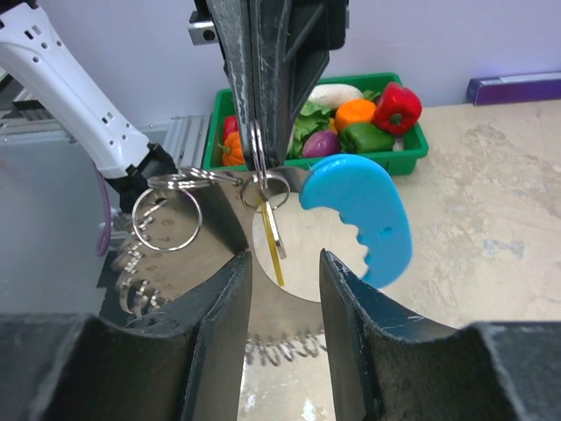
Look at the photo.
Find the depth of the point at (78, 57).
669 millimetres

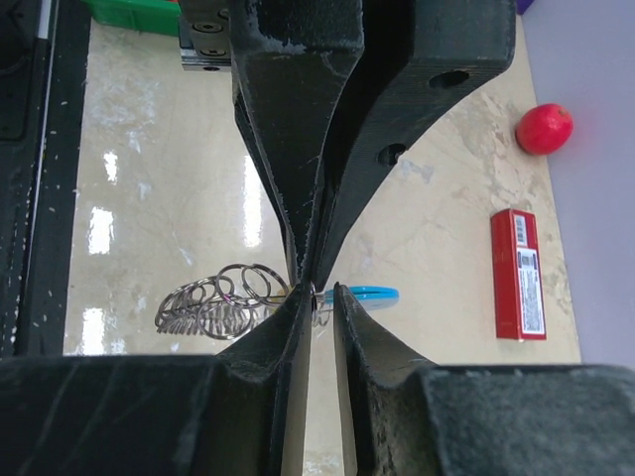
Find the depth of the point at (592, 53).
599 millimetres

